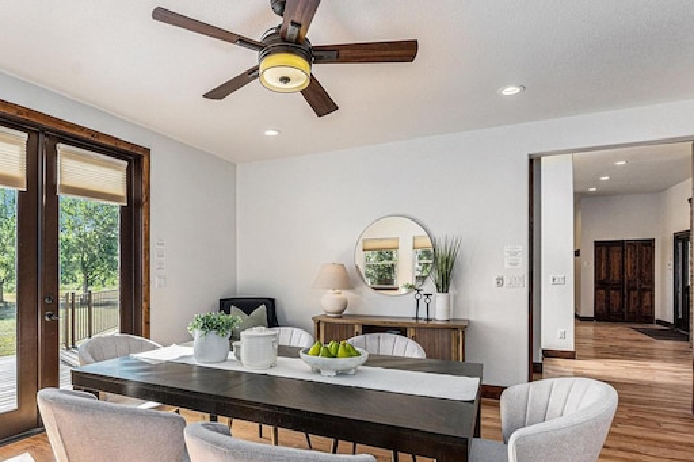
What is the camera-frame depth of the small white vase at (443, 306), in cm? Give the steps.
Edge pixels: (442, 292), (442, 321)
Actual size across the view ≈ 26.2 cm
Size in the image = 321 - 292 = 29 px
Focal length ≈ 430 px
Depth = focal length · actual size / size in the image = 430 · 26.2 / 29 = 388.5 cm
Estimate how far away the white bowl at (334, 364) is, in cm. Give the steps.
Edge pixels: (299, 357), (368, 355)
Actual size across the view ≈ 29.1 cm
Size in the image = √((368 - 299)² + (357 - 355)²) = 69 px
Depth = focal length · actual size / size in the image = 430 · 29.1 / 69 = 181.3 cm
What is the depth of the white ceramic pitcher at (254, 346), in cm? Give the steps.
Edge pixels: (256, 327), (256, 370)
Actual size across the view ≈ 20.2 cm
Size in the image = 370 - 327 = 43 px
Depth = focal length · actual size / size in the image = 430 · 20.2 / 43 = 202.0 cm
